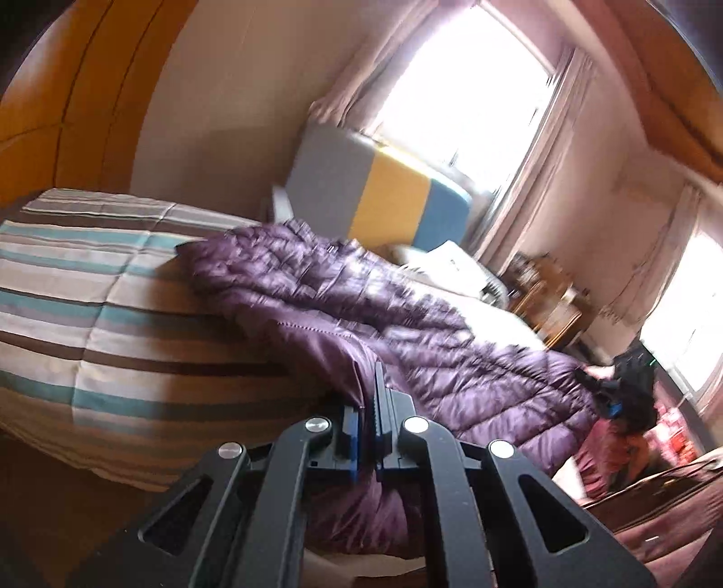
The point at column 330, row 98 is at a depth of 1.12 m.
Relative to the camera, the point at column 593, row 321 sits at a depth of 2.27 m.
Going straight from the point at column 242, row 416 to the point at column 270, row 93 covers 1.55 m.
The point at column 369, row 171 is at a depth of 1.25 m.
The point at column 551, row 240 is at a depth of 2.02 m.
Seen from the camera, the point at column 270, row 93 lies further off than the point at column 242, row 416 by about 0.91 m.
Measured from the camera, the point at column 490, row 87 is 1.30 m away.
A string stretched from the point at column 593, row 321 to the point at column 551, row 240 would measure 1.20 m.
